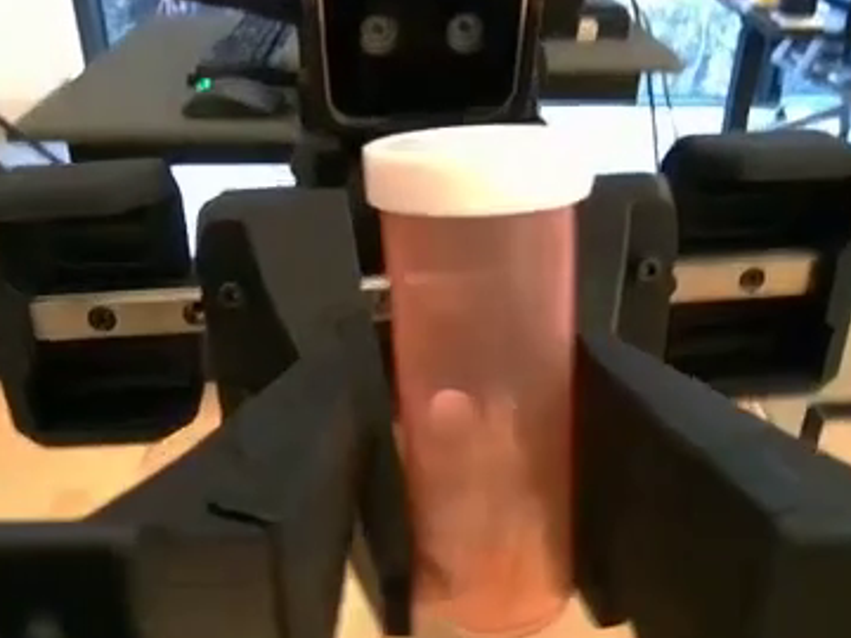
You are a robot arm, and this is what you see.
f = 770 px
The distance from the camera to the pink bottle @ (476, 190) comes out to 8.2 centimeters.
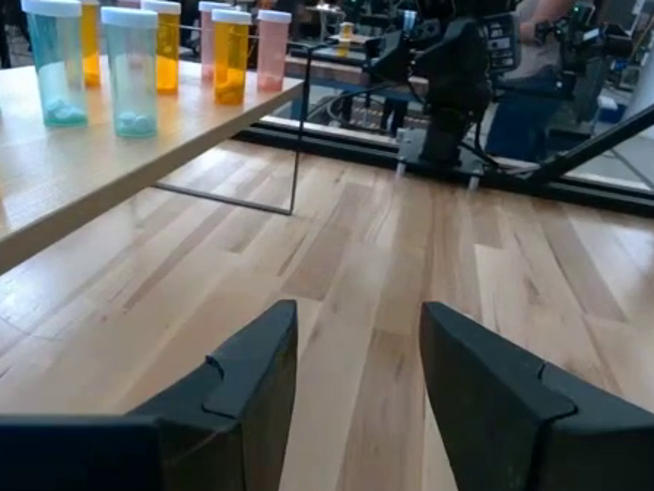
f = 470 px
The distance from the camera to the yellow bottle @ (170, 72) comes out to 34.7 centimeters.
